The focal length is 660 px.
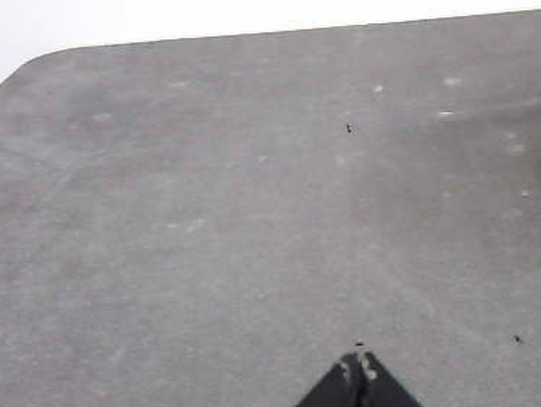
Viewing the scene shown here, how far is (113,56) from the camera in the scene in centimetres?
75.1

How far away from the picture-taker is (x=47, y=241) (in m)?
0.427

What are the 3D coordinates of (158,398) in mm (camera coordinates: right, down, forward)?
(-49, 86, 296)

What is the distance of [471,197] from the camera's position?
402 mm

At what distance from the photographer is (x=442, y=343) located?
0.296 meters

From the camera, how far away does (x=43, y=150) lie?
0.550 m

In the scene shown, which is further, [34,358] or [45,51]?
[45,51]

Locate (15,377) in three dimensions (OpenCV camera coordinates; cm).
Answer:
(-11.8, 8.1, 32.4)

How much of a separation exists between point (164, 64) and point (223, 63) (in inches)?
2.50

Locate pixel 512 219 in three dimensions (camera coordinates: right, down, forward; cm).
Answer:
(14.1, 0.9, 37.4)

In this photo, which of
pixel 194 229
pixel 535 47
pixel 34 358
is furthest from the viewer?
pixel 535 47

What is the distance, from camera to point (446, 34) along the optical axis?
0.685 m

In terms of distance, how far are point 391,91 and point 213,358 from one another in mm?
336

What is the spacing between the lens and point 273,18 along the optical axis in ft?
2.488

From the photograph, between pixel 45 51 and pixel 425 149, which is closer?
pixel 425 149

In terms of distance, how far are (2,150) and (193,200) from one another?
0.655 ft

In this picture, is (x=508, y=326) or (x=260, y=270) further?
(x=260, y=270)

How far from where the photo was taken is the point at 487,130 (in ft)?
1.580

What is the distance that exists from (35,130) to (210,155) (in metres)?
0.174

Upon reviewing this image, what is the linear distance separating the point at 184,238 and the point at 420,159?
171 millimetres

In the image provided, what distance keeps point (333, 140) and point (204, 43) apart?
30.8cm

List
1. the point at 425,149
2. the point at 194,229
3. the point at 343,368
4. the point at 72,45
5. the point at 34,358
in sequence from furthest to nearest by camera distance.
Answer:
the point at 72,45
the point at 425,149
the point at 194,229
the point at 34,358
the point at 343,368

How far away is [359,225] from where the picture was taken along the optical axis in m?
0.393
